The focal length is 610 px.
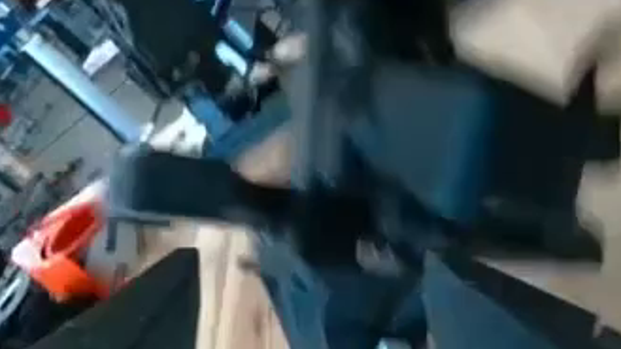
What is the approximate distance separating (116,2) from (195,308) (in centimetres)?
43.4

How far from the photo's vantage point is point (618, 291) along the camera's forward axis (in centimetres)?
28.1

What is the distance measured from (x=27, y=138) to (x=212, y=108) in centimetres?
335.1

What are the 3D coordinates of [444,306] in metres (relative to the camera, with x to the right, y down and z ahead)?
(0.021, 0.021, 0.098)

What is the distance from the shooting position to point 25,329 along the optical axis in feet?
1.735

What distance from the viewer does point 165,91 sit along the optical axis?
1.716 ft

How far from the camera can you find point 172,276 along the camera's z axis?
0.297 feet

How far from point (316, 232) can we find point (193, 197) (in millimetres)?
39

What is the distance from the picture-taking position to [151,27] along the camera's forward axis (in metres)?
0.491

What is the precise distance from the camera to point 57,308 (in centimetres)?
54.6

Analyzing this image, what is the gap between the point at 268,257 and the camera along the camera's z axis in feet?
0.642

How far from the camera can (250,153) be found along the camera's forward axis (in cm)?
58.4

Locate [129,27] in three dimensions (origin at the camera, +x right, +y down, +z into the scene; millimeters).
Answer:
(-145, -118, 479)

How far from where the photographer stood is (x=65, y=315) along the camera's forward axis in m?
0.540

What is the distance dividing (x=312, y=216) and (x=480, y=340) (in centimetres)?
10.1

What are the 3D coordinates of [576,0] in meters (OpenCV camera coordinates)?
(0.186, -0.122, 0.440)
